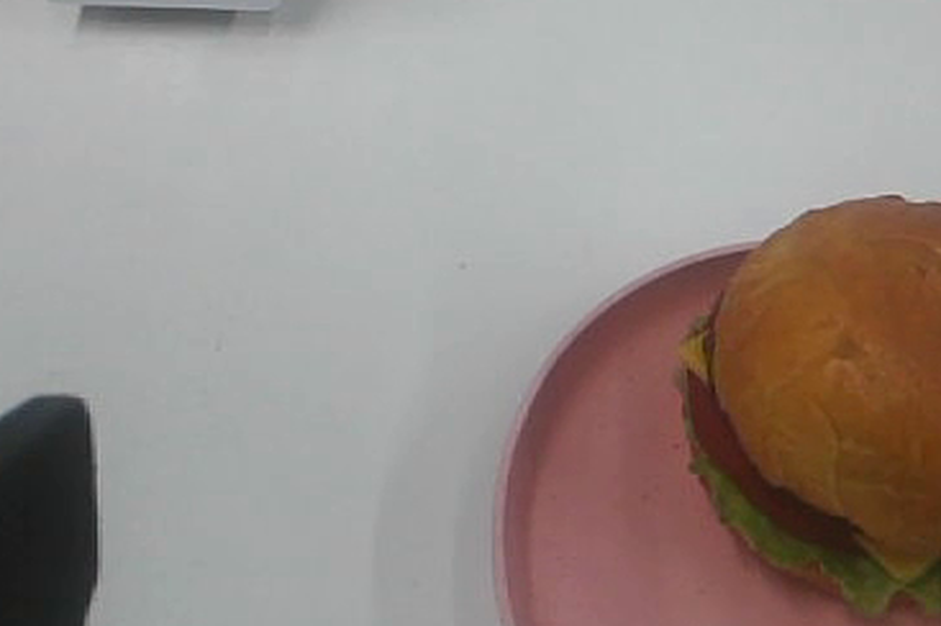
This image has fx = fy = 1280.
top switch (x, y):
Top switch not visible.
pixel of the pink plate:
(614,619)
